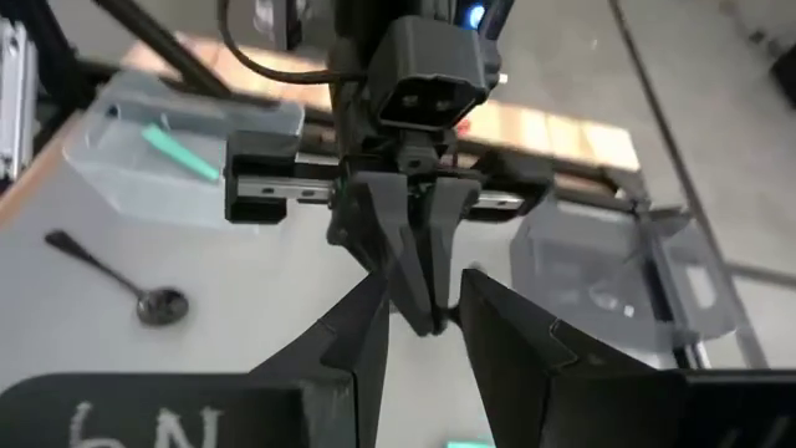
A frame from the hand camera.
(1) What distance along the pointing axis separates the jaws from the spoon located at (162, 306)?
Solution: About 219 millimeters.
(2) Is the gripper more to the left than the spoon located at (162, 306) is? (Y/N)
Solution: N.
